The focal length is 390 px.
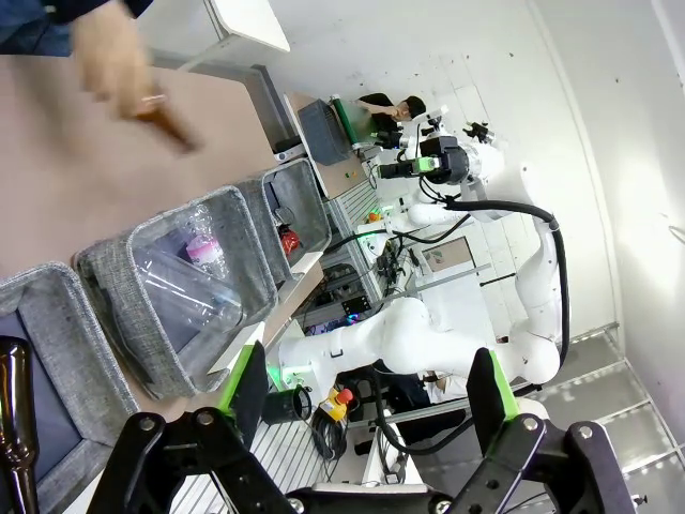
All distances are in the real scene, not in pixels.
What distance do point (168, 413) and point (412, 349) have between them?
0.54 m

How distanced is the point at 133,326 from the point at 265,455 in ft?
1.88

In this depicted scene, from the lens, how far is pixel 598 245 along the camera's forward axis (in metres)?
2.84

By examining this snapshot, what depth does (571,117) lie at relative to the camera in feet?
8.44

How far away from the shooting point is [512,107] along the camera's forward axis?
105.72 inches

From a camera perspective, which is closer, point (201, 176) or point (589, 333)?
point (201, 176)

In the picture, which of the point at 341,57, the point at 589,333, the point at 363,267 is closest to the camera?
the point at 363,267

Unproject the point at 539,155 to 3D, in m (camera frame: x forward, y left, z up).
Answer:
(2.758, -1.583, 0.856)

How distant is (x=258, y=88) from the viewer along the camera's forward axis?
113.82 inches

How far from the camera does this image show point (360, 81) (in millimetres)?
2897

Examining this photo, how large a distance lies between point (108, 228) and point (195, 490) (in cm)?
48.7

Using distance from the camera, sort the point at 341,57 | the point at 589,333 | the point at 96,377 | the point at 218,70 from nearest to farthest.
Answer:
the point at 96,377, the point at 218,70, the point at 341,57, the point at 589,333

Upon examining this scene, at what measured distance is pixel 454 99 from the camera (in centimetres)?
277.6

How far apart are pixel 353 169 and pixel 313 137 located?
1.846ft

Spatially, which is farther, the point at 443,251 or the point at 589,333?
the point at 589,333

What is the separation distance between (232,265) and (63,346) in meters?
0.36

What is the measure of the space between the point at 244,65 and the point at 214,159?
247.5 centimetres

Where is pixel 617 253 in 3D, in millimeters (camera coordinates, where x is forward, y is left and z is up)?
(2682, -2296, 80)

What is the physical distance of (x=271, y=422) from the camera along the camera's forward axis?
0.88 metres

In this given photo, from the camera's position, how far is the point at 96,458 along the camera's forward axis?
321 millimetres

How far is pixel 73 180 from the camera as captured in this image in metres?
0.43

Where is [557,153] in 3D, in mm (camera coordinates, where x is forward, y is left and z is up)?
(2710, -1725, 876)

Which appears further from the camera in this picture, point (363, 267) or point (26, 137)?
point (363, 267)
